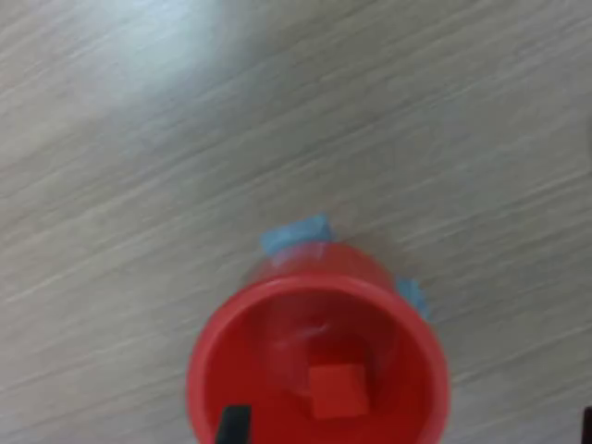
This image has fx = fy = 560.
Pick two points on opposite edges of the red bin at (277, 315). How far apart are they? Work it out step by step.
Actual span ≈ 8.5 cm
Edge pixels: (196, 343), (437, 343)
Apparent span = 437 - 196 = 241 px
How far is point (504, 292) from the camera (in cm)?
26.9
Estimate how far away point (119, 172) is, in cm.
26.6
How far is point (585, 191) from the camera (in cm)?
25.6
